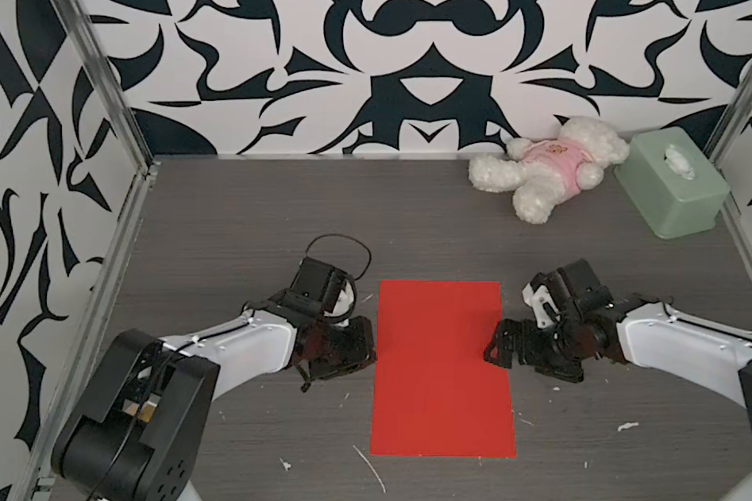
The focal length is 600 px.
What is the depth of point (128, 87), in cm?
113.7
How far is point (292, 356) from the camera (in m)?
0.683
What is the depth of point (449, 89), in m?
1.144
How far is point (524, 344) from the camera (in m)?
0.826
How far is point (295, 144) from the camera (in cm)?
123.6
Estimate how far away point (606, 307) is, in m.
0.706
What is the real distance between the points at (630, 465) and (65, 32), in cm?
111.6
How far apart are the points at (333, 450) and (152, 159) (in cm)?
72.9
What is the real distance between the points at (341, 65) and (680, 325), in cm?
74.1
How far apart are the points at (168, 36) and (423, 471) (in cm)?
82.5
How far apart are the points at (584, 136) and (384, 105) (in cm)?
38.3
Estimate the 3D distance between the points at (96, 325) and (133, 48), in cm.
48.5
